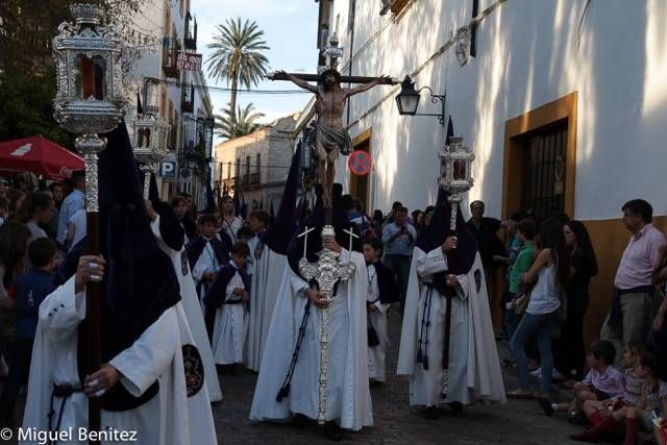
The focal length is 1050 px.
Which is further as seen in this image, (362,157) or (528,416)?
(362,157)

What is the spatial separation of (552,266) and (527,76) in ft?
16.0

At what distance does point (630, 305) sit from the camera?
9141mm

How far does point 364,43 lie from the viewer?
2939 cm

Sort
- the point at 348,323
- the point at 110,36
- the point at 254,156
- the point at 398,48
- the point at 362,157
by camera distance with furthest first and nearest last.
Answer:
the point at 254,156
the point at 398,48
the point at 362,157
the point at 348,323
the point at 110,36

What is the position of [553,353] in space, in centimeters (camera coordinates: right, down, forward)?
(232, 138, 1108)

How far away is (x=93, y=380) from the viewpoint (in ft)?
13.6

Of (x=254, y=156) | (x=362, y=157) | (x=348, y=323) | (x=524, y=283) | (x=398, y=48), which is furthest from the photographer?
(x=254, y=156)

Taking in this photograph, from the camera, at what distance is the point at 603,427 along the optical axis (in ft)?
27.0

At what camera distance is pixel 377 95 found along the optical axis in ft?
86.1

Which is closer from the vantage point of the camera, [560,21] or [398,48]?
[560,21]

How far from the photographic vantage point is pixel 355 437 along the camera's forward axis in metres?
7.98

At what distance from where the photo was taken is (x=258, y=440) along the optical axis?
25.1 ft

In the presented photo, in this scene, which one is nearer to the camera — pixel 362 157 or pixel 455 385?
pixel 455 385

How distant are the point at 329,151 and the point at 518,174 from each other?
4034 mm

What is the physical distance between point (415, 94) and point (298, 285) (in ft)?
32.2

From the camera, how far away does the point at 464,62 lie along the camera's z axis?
1731cm

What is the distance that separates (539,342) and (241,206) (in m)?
12.2

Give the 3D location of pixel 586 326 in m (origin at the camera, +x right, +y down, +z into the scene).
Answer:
(2.75, 1.13, 11.46)

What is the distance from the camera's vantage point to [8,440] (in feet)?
23.2

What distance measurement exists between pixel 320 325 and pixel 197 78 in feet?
167

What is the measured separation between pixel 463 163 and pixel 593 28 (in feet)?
11.2

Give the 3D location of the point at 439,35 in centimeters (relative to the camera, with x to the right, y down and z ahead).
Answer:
(197, -347, 1964)
